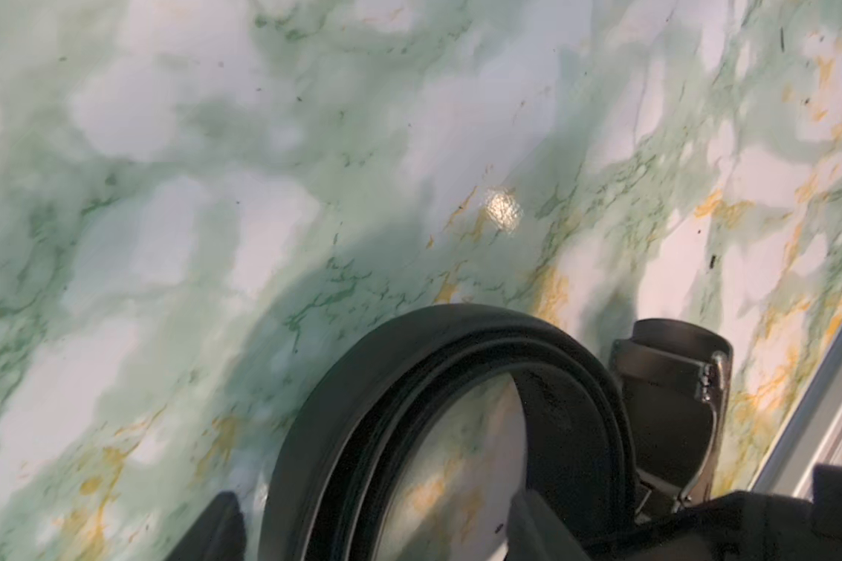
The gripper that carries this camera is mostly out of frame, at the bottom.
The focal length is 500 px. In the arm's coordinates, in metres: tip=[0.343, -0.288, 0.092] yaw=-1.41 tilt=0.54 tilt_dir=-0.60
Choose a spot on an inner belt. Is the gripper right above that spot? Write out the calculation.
Inner belt: at (369, 413)
Spot straight below the gripper: (279, 381)
Offset right in the picture ≈ 0.016 m
Offset up in the picture ≈ 0.001 m
Picture right, in the arm's axes = (cos(yaw), sin(yaw)) = (cos(-1.41), sin(-1.41)) = (0.160, -0.987)
Picture up, in the arm's axes = (-sin(yaw), cos(yaw)) = (0.987, 0.160)
Move = offset right × picture right + offset up × picture up = 0.016 × (0.160, -0.987) + 0.001 × (0.987, 0.160) = (0.004, -0.016) m
Target = tip + move = (0.343, -0.288) + (0.004, -0.016) = (0.347, -0.304) m
Length of the move = √(0.004² + (-0.016)²) = 0.016 m
Lined up (within 0.02 m)? 0.016 < 0.02, so yes
